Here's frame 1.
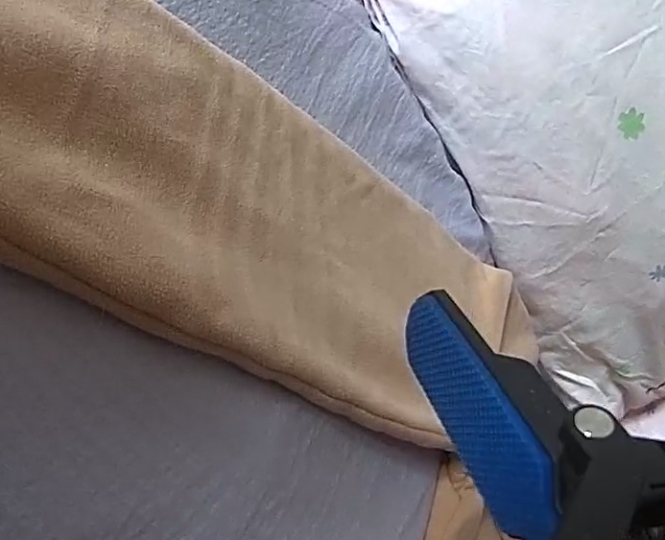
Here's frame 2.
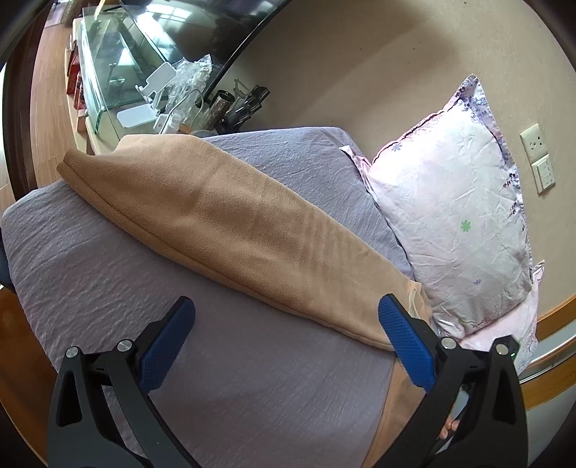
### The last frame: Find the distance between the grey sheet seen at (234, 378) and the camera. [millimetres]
100 millimetres

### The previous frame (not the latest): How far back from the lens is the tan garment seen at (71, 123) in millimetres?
129 millimetres

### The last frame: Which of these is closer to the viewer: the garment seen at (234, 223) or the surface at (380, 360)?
the garment seen at (234, 223)

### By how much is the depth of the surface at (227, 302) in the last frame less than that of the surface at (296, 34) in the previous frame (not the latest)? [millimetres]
142 millimetres

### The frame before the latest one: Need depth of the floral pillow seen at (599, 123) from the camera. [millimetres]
367 millimetres

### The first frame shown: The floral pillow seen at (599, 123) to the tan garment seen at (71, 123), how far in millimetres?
346 millimetres

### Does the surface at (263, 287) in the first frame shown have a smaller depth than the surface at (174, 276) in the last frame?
no

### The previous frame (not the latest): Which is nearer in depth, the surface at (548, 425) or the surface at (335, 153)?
the surface at (548, 425)

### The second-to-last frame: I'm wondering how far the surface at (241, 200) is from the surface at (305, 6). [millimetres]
147 millimetres

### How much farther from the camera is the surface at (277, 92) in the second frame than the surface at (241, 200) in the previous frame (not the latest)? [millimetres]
334 millimetres

